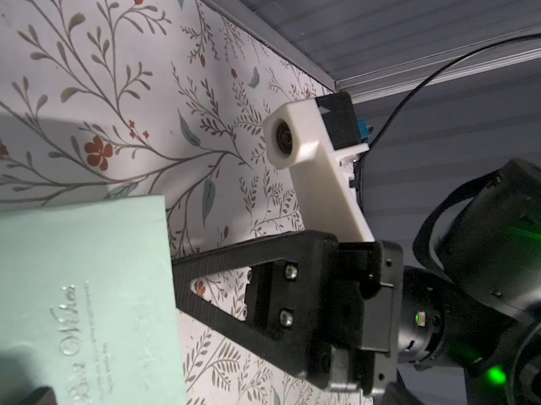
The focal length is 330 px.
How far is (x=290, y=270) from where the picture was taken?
163 mm

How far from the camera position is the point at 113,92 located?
0.161 metres

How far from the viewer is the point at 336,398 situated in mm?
468

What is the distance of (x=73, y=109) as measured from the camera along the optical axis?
0.139m

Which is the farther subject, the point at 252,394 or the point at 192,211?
the point at 252,394

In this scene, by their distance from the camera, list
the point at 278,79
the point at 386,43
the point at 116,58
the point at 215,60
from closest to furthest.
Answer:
the point at 116,58, the point at 215,60, the point at 278,79, the point at 386,43

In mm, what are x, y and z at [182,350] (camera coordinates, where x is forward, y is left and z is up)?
(193, 55, -86)

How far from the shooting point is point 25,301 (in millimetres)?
83

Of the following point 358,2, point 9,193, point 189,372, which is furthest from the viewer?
point 358,2

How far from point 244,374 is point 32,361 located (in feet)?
0.652

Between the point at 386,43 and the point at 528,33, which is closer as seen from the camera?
the point at 386,43

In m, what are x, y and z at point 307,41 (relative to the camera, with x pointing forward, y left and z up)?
(0.467, -0.045, 0.203)

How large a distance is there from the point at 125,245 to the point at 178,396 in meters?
0.067

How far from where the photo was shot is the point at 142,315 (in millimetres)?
119

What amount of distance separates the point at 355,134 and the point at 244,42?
0.156 m

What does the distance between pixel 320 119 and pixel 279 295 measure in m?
0.091

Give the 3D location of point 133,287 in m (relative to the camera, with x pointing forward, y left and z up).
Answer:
(0.117, 0.052, -0.030)

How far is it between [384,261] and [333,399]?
15.00 inches

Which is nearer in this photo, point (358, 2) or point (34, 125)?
point (34, 125)

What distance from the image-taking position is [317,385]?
0.481 feet

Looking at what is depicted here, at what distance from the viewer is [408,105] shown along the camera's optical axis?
0.668m

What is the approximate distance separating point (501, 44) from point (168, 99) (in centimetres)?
58.9

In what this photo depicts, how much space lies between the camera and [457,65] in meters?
0.621
